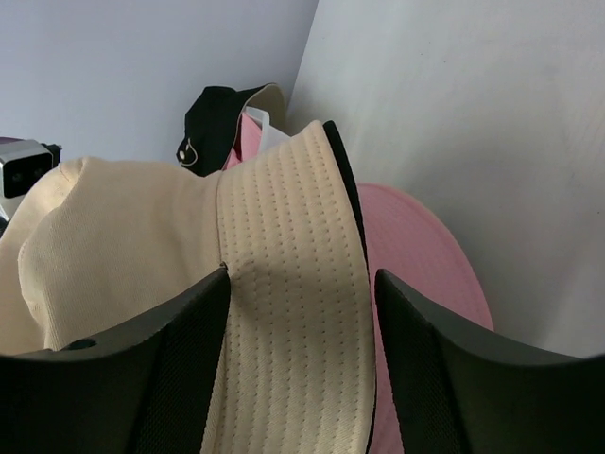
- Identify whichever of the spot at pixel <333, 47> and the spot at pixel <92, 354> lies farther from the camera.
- The spot at pixel <333, 47>
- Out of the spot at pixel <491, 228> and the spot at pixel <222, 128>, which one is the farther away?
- The spot at pixel <222, 128>
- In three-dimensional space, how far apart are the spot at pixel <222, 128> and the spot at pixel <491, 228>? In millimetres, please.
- 457 millimeters
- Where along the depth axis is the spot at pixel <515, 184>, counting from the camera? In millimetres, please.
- 231 millimeters
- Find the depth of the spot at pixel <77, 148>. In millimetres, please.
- 715 millimeters
